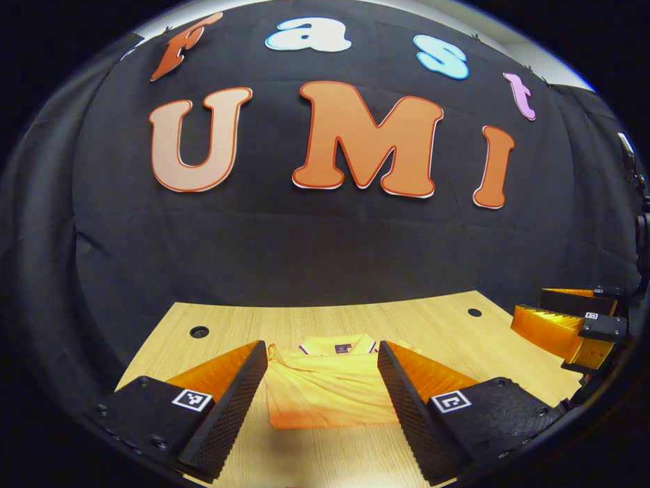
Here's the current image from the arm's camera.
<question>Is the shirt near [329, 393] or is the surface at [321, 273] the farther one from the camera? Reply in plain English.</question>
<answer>The surface at [321, 273] is the farther one.</answer>
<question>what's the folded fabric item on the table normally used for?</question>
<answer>wearing on the upper body</answer>
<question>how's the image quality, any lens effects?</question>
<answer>Mostly clear, with strong fisheye distortion and dark corners.</answer>
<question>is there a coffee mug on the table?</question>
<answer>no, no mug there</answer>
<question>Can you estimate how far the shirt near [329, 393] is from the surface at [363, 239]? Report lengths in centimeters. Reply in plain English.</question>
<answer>Estimated: 43.1 centimeters.</answer>
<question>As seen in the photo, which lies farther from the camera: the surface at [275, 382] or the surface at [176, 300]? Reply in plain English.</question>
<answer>It's the surface at [176, 300].</answer>
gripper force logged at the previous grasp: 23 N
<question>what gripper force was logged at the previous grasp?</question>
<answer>23 N</answer>
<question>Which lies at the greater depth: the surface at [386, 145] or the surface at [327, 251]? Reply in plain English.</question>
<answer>the surface at [327, 251]</answer>
